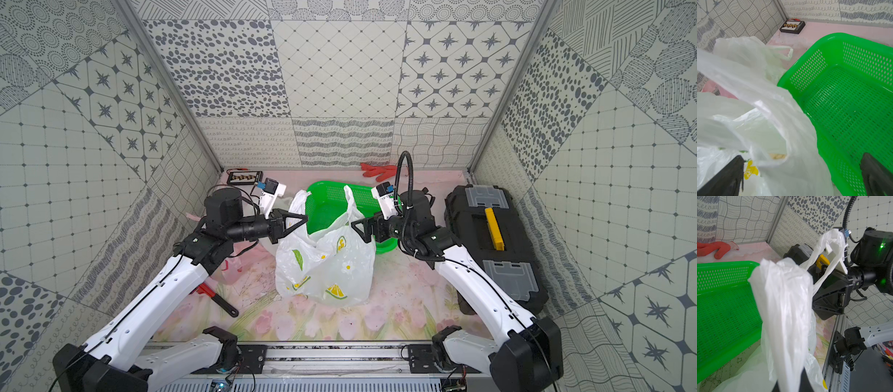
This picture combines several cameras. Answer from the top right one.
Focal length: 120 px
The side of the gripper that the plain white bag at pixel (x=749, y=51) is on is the left.
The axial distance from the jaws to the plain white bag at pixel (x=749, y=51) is 24.7 centimeters.
